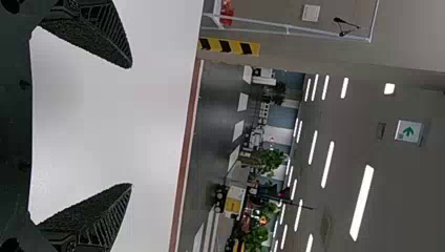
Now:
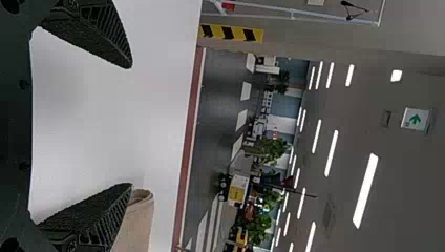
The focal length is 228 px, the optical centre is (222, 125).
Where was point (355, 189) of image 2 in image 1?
[351, 201]
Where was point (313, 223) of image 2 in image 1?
[310, 235]
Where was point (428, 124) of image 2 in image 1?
[421, 136]
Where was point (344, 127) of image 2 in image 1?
[340, 139]
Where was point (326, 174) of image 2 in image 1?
[323, 186]
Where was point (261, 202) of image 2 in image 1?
[258, 213]
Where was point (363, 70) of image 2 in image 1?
[357, 83]
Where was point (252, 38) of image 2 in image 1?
[249, 51]
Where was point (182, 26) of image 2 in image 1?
[181, 45]
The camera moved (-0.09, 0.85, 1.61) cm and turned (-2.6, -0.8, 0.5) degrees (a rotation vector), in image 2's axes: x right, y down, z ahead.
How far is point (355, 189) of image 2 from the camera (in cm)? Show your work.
Same point in image 1: (351, 201)
Lens distortion: small
Without the rotation = (351, 201) rotated by (2.6, 0.8, -0.5) degrees = (354, 189)
Disparity in x = 354 - 355 = -1 px, too small to triangulate
Estimated depth ≈ 412.1 cm
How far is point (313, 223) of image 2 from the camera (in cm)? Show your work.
Same point in image 1: (310, 235)
Lens distortion: small
Without the rotation = (310, 235) rotated by (2.6, 0.8, -0.5) degrees = (313, 222)
Disparity in y = 222 - 223 = -1 px, too small to triangulate
Estimated depth ≈ 644.1 cm
